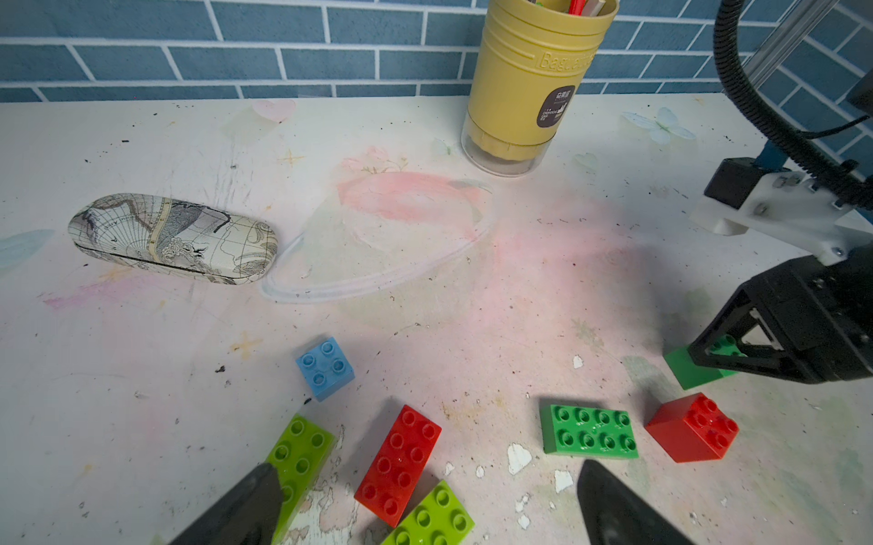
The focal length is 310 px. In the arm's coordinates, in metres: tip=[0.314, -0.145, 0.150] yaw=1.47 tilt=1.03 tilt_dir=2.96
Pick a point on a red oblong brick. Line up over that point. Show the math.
Red oblong brick: at (398, 464)
Spot straight below the gripper: (401, 479)
Error right in the image ≈ -0.002 m
Error up in the image ≈ 0.008 m
Image right, in the arm's axes = (cos(yaw), sin(yaw)) = (cos(1.47), sin(1.47)) = (0.101, 0.995)
Image up, in the arm's axes = (-sin(yaw), cos(yaw)) = (-0.995, 0.101)
Move = error right × image right + error up × image up = -0.002 × (0.101, 0.995) + 0.008 × (-0.995, 0.101) = (-0.008, -0.001) m
Goal = tip + move = (0.314, -0.145) + (-0.008, -0.001) = (0.306, -0.146) m
Length of the move = √((-0.008)² + (-0.001)²) = 0.008 m
Lined up already (within 0.02 m)? 0.008 < 0.02, so yes
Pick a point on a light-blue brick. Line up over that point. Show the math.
Light-blue brick: at (324, 368)
Spot straight below the gripper: (401, 479)
Error right in the image ≈ -0.060 m
Error up in the image ≈ 0.068 m
Image right, in the arm's axes = (cos(yaw), sin(yaw)) = (cos(1.47), sin(1.47)) = (0.101, 0.995)
Image up, in the arm's axes = (-sin(yaw), cos(yaw)) = (-0.995, 0.101)
Move = error right × image right + error up × image up = -0.060 × (0.101, 0.995) + 0.068 × (-0.995, 0.101) = (-0.074, -0.053) m
Goal = tip + move = (0.314, -0.145) + (-0.074, -0.053) = (0.240, -0.198) m
Length of the move = √((-0.074)² + (-0.053)²) = 0.091 m
Lined up already (within 0.02 m)? 0.091 ≥ 0.02, so no
